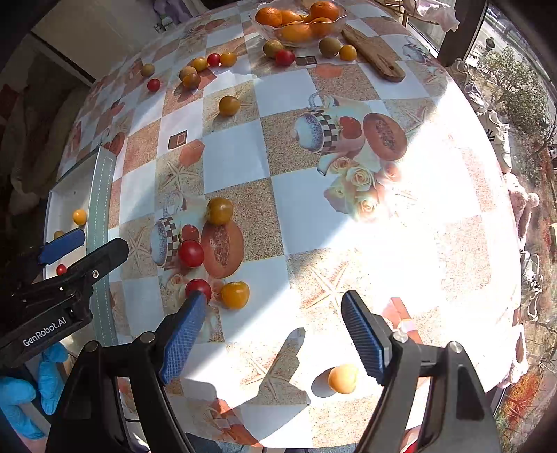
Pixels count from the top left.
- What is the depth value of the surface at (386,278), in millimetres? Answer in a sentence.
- The camera sees the surface at (386,278) at a depth of 145 millimetres.
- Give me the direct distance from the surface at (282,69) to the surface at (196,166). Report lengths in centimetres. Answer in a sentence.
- A straight line from the surface at (282,69) to the surface at (196,166) would be 15 centimetres long.
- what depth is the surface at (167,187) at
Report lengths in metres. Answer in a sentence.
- Along the camera's viewing axis, the surface at (167,187) is 0.20 metres out.
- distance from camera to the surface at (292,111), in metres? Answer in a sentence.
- The z-distance from the camera to the surface at (292,111) is 0.18 metres.
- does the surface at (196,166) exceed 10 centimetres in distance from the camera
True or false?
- True.
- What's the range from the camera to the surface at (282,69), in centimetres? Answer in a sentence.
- The surface at (282,69) lies at roughly 19 centimetres from the camera.
